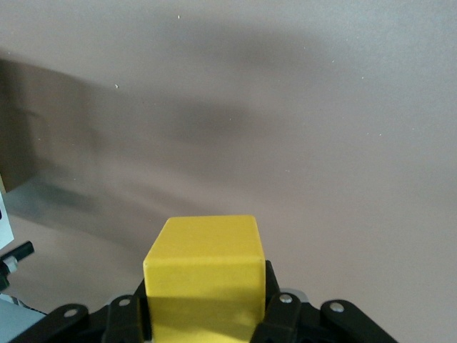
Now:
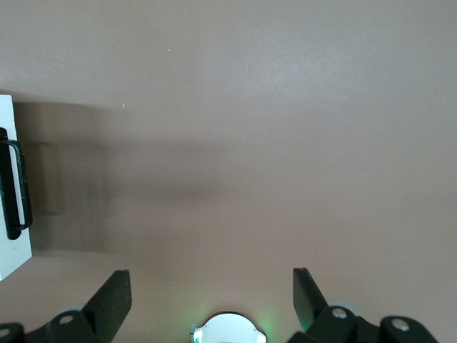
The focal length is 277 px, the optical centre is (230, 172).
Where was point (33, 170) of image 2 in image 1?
[24, 139]
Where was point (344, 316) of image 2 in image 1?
on the gripper
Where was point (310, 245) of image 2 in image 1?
[322, 295]
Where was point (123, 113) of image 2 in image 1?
[116, 96]
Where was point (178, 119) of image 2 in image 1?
[182, 117]
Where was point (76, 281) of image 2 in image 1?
[71, 252]
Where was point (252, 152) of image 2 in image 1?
[272, 178]
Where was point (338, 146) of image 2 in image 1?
[396, 200]
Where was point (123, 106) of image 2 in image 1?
[117, 86]
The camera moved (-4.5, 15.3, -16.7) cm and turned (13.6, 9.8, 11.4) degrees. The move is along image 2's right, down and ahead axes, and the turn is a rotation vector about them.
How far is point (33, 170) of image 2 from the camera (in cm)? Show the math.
Same point in image 1: (24, 139)
Lens distortion: small
With the camera's turn undone = (24, 139) rotated by (-13.6, -9.8, -11.4) degrees = (-62, 259)
Disparity in x = -62 - 33 = -95 px
Pixels from centre = -62 - 230 = -292 px
Depth = (focal length · move right - pixels from centre · move ahead) / disparity = (277 · (-4.5) - (-292) · (-16.7)) / (-95) = (-1246.5 - 4876.4) / (-95) = -6122.9 / (-95) = 64.5 cm
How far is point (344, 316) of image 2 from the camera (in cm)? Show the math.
Same point in image 1: it moves with the camera, so can't triangulate
Depth by eye ≈ 10.1 cm
